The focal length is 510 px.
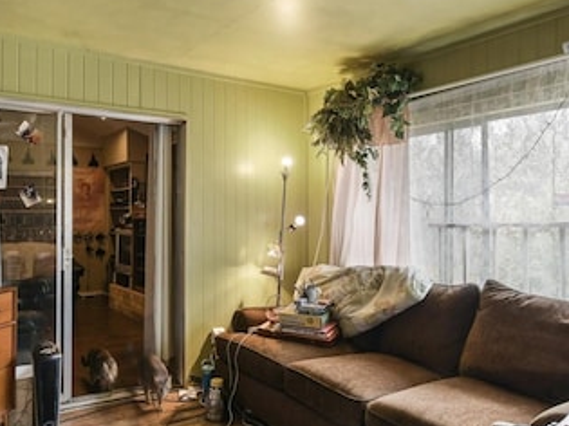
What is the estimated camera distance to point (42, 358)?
9.13ft

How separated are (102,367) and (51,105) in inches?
71.9

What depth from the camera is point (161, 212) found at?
3729 mm

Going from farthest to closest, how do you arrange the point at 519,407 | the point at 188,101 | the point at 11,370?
1. the point at 188,101
2. the point at 11,370
3. the point at 519,407

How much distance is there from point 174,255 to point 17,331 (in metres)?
1.21

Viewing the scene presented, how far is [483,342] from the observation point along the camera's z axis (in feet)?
8.53

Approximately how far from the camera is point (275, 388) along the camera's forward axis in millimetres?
2893

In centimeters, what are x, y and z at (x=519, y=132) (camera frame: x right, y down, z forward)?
(131, -45, 294)

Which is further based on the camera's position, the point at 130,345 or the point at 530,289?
the point at 130,345

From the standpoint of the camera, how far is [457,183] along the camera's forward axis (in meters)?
3.23

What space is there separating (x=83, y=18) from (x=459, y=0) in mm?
2028

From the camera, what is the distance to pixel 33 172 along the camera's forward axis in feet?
10.4

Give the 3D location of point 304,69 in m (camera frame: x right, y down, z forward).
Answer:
(0.14, -1.08, 3.83)

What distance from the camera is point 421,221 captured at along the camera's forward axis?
134 inches

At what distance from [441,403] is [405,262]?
135cm

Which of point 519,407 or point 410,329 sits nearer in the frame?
point 519,407

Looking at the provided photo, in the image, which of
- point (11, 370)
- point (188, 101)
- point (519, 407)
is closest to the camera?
point (519, 407)

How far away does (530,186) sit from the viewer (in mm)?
2872

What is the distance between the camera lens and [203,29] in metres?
2.99

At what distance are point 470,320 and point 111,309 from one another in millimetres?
3990

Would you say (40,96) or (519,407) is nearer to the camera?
(519,407)

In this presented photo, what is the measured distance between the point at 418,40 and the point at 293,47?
793 millimetres

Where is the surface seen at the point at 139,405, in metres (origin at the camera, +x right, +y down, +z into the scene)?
(-1.01, 1.34, 3.46)
